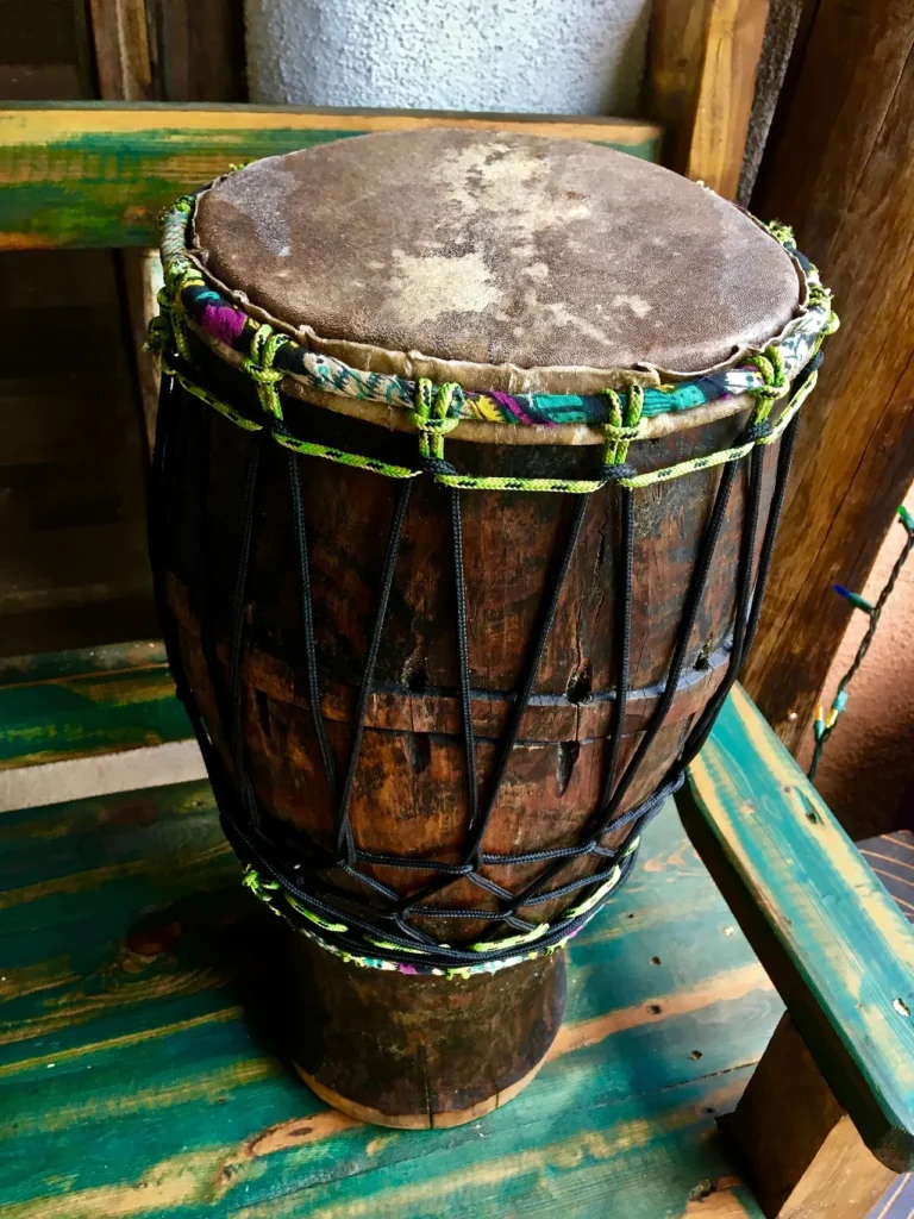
Which lies at the greater depth: the wooden drum foot @ (420, 1037) or the djembe drum @ (458, 561)?
=> The wooden drum foot is more distant.
Which lies at the greater depth: the surface at (351, 216) or the surface at (8, 1046)?
=> The surface at (8, 1046) is more distant.
In this photo, does the wooden drum shell @ (424, 644) lie less than 17 inches from the point the shot was taken from? Yes or no?
=> no
Please compute the straight-line distance between the wooden drum foot @ (420, 1037) and the wooden drum shell @ (424, 644).
=> They're about 15.2 inches apart.
Checking: how far is the surface at (507, 644) from my camera right now?
=> About 28.7 inches from the camera.
